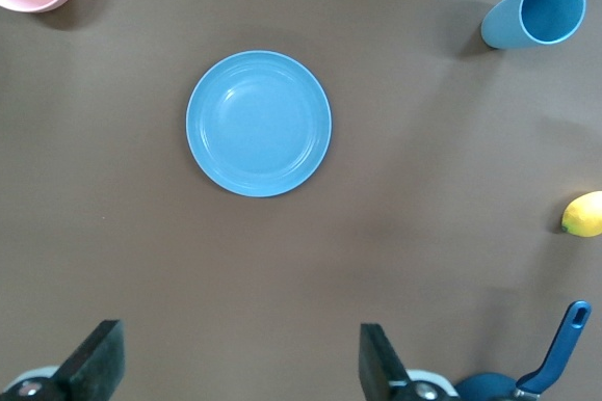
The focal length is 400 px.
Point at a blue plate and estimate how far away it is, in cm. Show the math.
Location: (259, 116)
Edge pixels: (186, 124), (331, 124)
Size in the image = 331 - 186 = 145 px
Real size ≈ 20.1 cm
Depth = focal length × real size / size in the image = 400 × 20.1 / 145 = 55.4 cm
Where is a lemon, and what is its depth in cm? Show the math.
Location: (582, 216)
Edge pixels: (581, 195), (581, 236)
Size in the image = 236 - 195 = 41 px
Real size ≈ 6.0 cm
Depth = focal length × real size / size in the image = 400 × 6.0 / 41 = 58.5 cm
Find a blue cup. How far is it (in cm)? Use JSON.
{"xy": [543, 12], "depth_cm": 51.5}
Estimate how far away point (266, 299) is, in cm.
62.1
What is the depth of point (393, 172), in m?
0.595
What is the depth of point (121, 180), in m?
0.582
